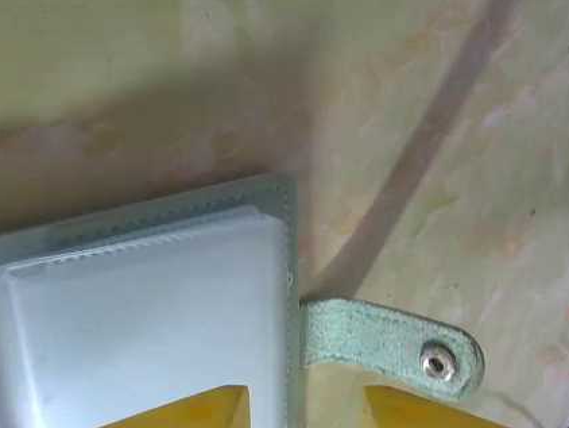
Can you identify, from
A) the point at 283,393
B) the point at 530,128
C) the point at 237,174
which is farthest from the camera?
the point at 530,128

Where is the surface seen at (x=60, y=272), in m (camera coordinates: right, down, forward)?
(-0.040, 0.010, 0.095)

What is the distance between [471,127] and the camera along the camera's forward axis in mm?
185

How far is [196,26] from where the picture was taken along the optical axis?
0.354 feet

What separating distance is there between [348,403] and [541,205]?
0.135m

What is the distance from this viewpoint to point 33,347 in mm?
95

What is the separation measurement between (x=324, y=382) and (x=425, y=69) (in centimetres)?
10.3

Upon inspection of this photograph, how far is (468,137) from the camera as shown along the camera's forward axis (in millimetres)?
185

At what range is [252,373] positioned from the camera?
0.134 metres

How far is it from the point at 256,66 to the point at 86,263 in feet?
0.185

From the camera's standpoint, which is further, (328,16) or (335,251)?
(335,251)

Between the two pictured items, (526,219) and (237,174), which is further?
(526,219)

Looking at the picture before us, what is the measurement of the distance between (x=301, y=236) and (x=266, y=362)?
0.034 m

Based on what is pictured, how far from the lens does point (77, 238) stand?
9.6cm

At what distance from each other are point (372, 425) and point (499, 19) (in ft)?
0.502

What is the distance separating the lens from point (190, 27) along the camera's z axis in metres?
0.107

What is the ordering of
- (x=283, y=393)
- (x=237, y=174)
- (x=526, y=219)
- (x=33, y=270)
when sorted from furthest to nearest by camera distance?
1. (x=526, y=219)
2. (x=283, y=393)
3. (x=237, y=174)
4. (x=33, y=270)

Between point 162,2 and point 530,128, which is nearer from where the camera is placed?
point 162,2

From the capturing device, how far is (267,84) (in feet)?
0.404

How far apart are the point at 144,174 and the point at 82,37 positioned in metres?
0.029

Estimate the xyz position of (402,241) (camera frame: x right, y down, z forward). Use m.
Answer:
(0.039, 0.009, 0.176)

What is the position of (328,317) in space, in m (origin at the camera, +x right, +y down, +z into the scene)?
(0.013, 0.030, 0.154)

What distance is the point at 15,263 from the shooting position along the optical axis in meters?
0.089
